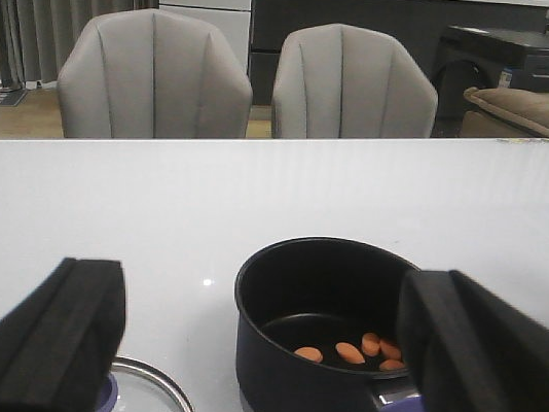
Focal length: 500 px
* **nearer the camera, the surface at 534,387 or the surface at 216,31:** the surface at 534,387
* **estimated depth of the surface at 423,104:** 4.6 feet
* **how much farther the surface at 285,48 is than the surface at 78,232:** 2.4 feet
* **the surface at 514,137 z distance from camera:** 5.6 feet
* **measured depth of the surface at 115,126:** 4.3 feet
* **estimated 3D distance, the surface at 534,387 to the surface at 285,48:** 4.4 feet
